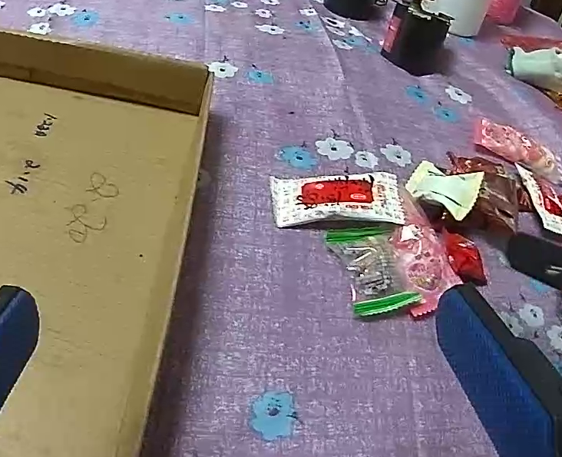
Input: is the point at [80, 293] behind the point at [262, 94] depth-wise
Return JSON.
Output: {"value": false}
Input: Tell which is farther away: the point at [494, 34] or the point at [490, 216]. Return JSON.
Output: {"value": "point at [494, 34]"}
Input: what is distance of the point at [497, 160] to the camera
[centimeters] Return JSON.
Output: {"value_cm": 36.4}
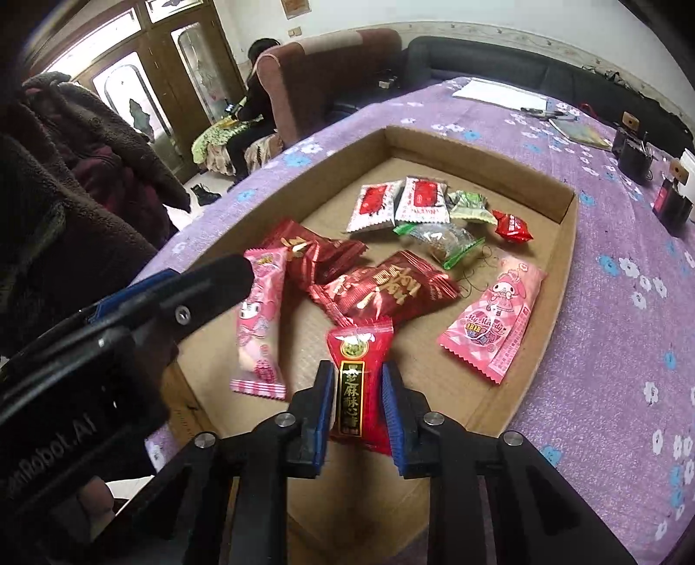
Input: is the point at [362, 481] behind the point at [560, 186] depth-wise
Return JSON.
Output: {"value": false}
Input: Tell which is farther away: the point at [206, 126] or the point at [246, 281]. Return JSON.
Output: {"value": "point at [206, 126]"}
Input: what is distance of the point at [428, 260] to the camera
[centimeters] Return JSON.
Output: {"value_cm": 17.3}
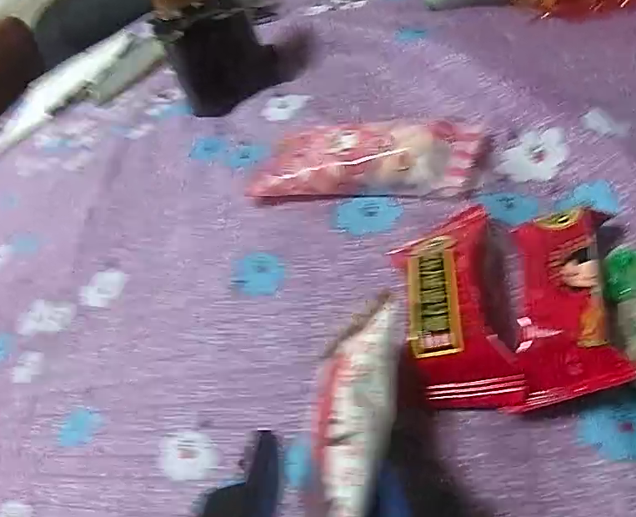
Input: is the point at [232, 367] behind the point at [460, 467] depth-wise
Return JSON.
Output: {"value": true}
Input: Tell which is farther away: the point at [558, 205] or the point at [621, 264]. Return JSON.
Output: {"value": "point at [558, 205]"}
Input: what is distance of the point at [169, 499] to the camera
[centimeters] Return JSON.
Output: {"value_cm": 13.7}
